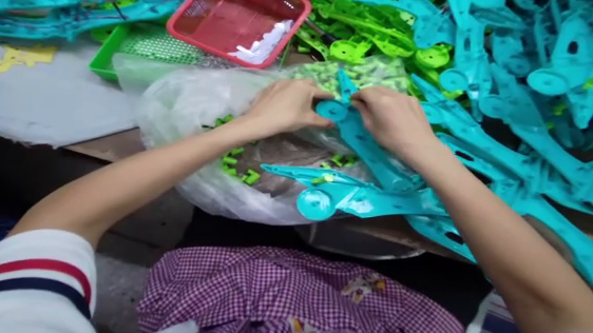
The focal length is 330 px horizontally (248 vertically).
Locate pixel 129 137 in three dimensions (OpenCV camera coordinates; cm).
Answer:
(-21.6, -5.0, 42.4)

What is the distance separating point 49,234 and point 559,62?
1.841ft

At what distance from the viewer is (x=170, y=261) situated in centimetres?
55.4

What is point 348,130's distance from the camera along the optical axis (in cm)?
42.8

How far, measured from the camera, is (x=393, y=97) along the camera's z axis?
0.342 m

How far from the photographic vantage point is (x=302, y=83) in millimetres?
356

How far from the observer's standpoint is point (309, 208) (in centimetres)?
37.5

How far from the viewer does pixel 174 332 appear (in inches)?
13.73

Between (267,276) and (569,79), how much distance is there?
0.494 metres

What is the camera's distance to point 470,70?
0.448 m

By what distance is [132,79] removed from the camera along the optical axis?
370 millimetres

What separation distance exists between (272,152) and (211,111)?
0.128 m

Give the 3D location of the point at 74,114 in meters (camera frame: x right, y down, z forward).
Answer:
(-0.293, -0.092, 0.426)

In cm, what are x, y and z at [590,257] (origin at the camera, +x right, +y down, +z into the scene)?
(35.3, 14.1, 42.9)

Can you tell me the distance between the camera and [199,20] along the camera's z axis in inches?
17.10
